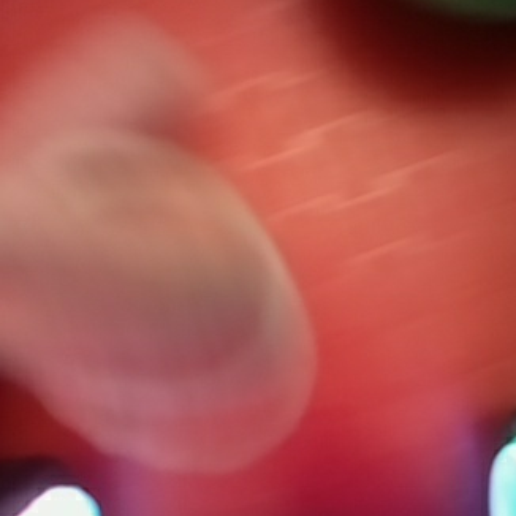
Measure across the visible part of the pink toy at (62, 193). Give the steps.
Actual size ≈ 4.8 cm
Endpoints: (62, 49), (62, 421)
Apparent size = 421 - 49 = 372 px
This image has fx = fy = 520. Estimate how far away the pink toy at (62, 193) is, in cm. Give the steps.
Distance from the camera = focal length · actual size / apparent size = 520 · 4.8 / 372 = 6.7 cm
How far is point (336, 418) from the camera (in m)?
0.068
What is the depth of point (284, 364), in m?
0.068
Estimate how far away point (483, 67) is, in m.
0.067
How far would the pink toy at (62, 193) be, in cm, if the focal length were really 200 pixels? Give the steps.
Distance from the camera = focal length · actual size / apparent size = 200 · 4.8 / 372 = 2.6 cm
